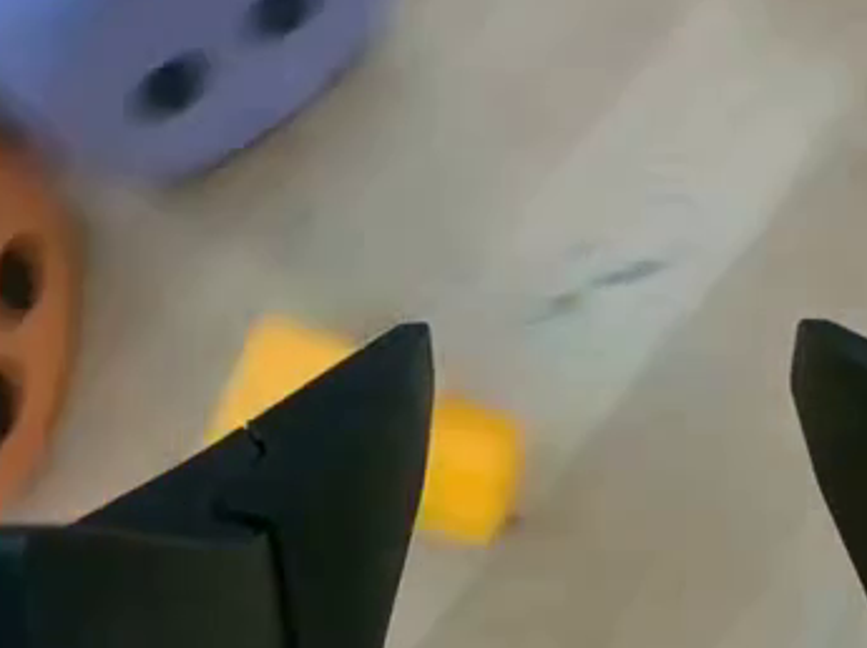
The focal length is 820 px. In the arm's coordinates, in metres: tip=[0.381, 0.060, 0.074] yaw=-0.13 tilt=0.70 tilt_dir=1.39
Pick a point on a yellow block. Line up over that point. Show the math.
Yellow block: at (471, 470)
Spot straight below the gripper: (562, 410)
Offset right in the picture ~ -0.019 m
Offset up in the picture ~ -0.015 m
Picture right, in the arm's axes = (cos(yaw), sin(yaw)) = (cos(-0.13), sin(-0.13)) = (0.992, -0.130)
Picture up, in the arm's axes = (-sin(yaw), cos(yaw)) = (0.130, 0.992)
Move = offset right * picture right + offset up * picture up = -0.019 * (0.992, -0.130) + (-0.015) * (0.130, 0.992) = (-0.021, -0.012) m
New position = tip + move = (0.381, 0.060) + (-0.021, -0.012) = (0.360, 0.048) m
Length of the move = sqrt((-0.021)**2 + (-0.012)**2) = 0.024 m
Lined up before moving (within 0.02 m)? 0.024 >= 0.02, so no
